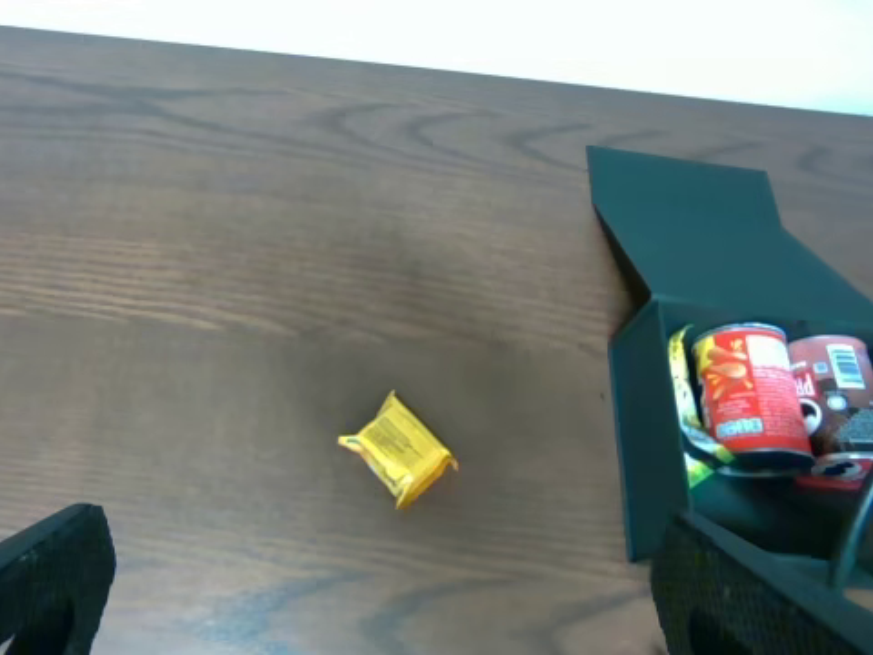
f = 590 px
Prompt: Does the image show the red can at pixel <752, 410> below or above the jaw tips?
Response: above

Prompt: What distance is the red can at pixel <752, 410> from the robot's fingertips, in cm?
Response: 42.5

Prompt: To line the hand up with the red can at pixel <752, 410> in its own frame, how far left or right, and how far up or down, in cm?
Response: right by 26.9, down by 16.7

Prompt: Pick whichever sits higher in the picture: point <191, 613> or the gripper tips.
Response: the gripper tips

